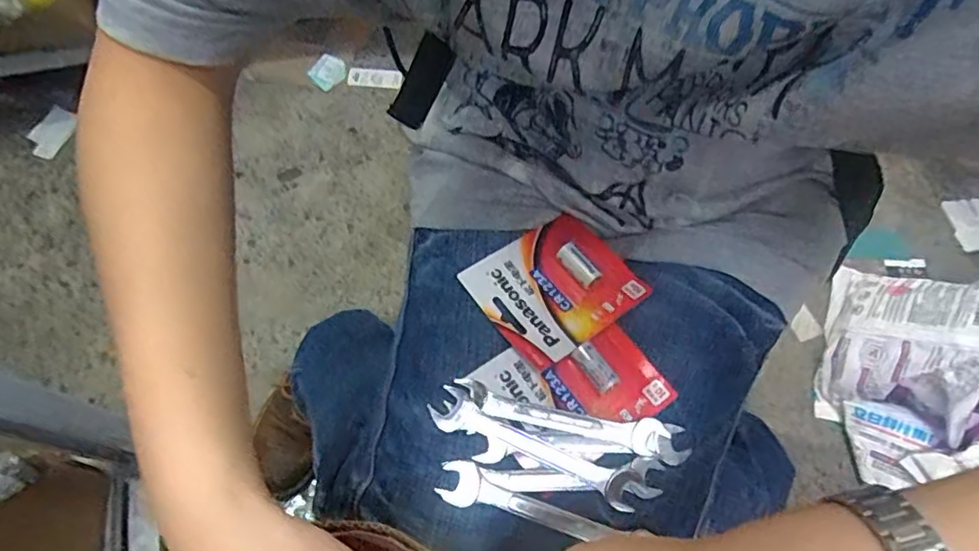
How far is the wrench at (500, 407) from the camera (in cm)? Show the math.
Edges: (468, 392), (689, 452)
Physical size across the line of sight ≈ 14.8 cm
Size in the image = sqrt((689 - 468)^2 + (452 - 392)^2) = 229 px
Focal length ≈ 600 px
Depth = focal length * physical size / size in the image = 600 * 14.8 / 229 = 38.8 cm
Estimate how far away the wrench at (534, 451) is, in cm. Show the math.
Edges: (450, 406), (652, 498)
Physical size across the line of sight ≈ 14.0 cm
Size in the image = sqrt((652 - 450)^2 + (498 - 406)^2) = 222 px
Depth = focal length * physical size / size in the image = 600 * 14.0 / 222 = 37.8 cm
